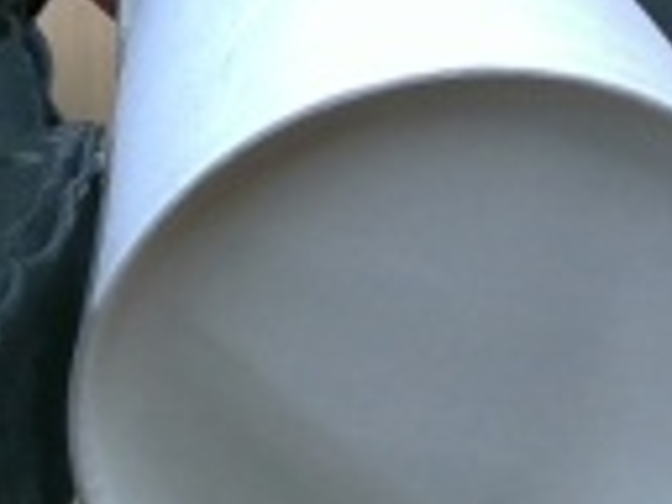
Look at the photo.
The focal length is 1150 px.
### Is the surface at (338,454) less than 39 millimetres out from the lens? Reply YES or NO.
NO

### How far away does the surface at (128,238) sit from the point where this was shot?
approximately 74 millimetres

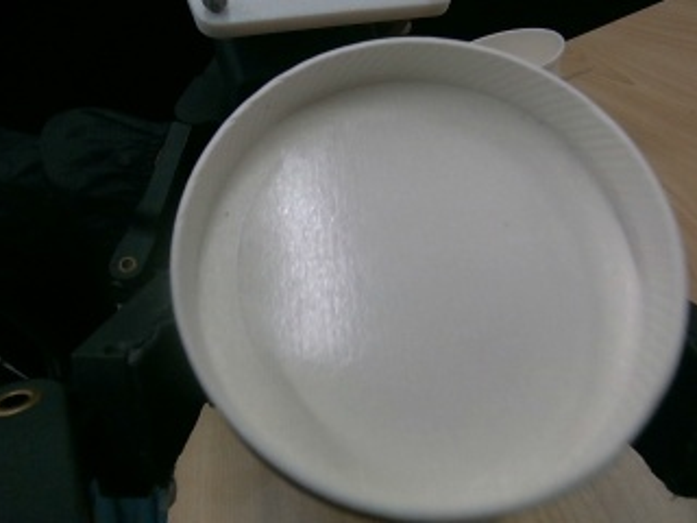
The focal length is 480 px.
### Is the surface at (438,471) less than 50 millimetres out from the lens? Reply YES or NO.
NO

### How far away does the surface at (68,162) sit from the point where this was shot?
approximately 275 millimetres

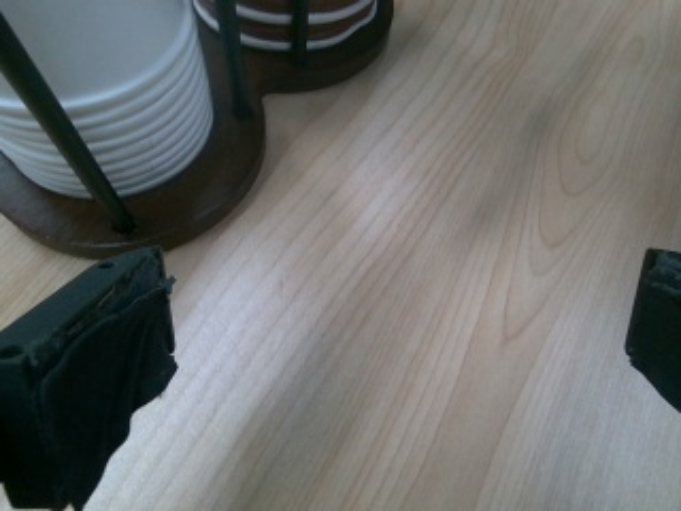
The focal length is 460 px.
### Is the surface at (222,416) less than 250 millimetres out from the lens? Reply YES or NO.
YES

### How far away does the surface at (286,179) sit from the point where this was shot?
approximately 189 millimetres

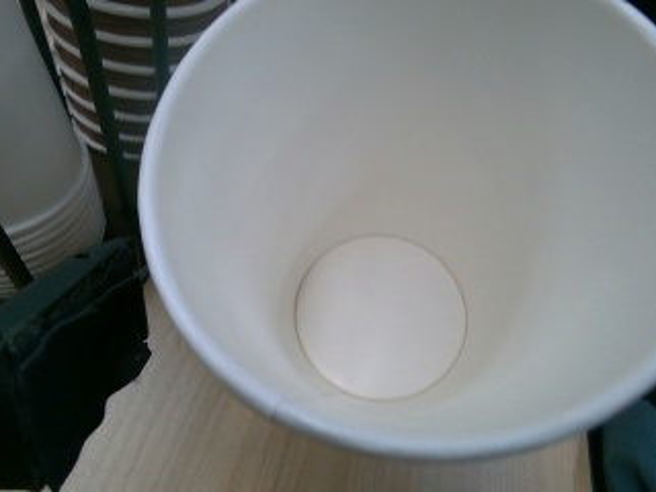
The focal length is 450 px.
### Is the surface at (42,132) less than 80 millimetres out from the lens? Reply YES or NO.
NO

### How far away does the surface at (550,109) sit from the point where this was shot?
approximately 93 millimetres

